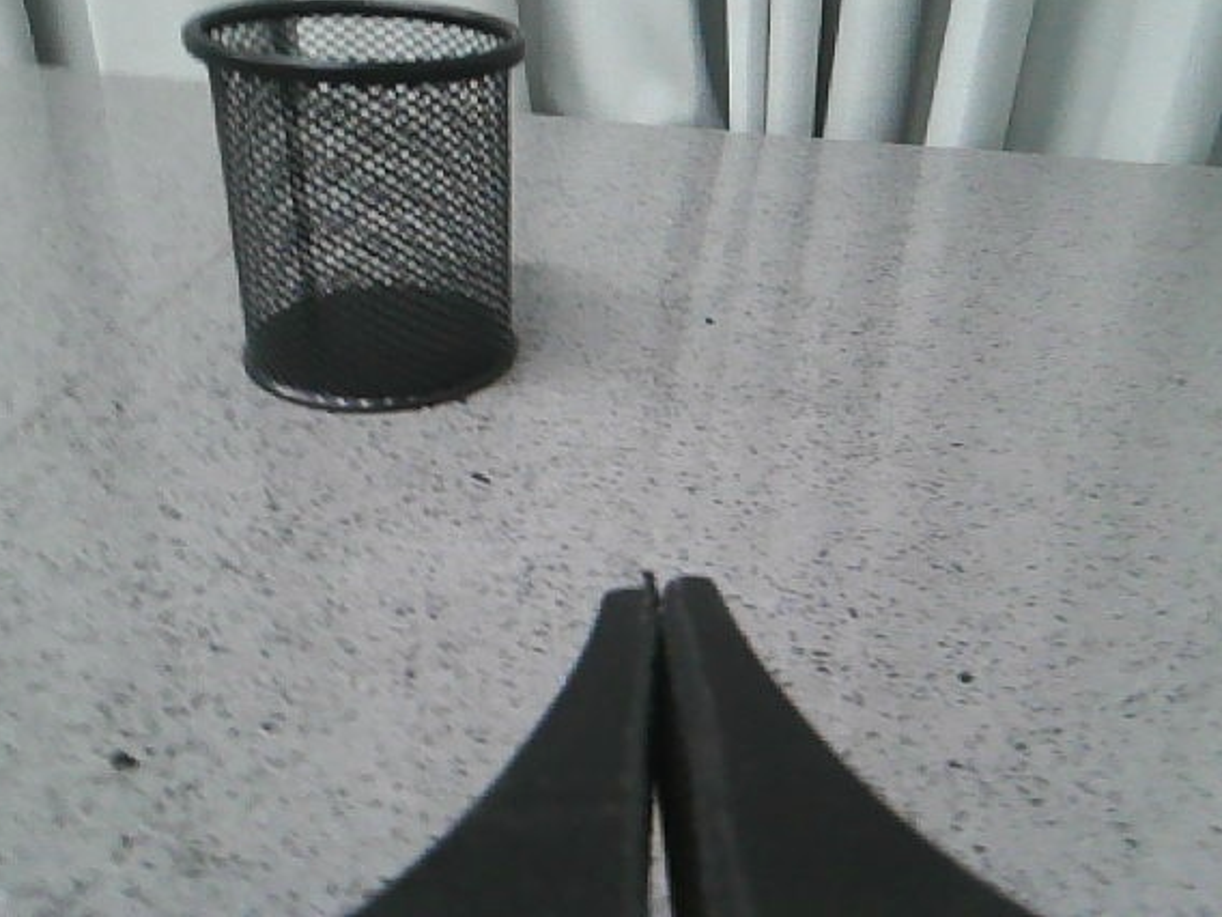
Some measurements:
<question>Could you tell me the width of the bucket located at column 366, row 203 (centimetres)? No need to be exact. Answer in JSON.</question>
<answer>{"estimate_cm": 7}</answer>
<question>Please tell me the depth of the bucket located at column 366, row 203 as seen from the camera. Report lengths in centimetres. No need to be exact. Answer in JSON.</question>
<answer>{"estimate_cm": 27}</answer>
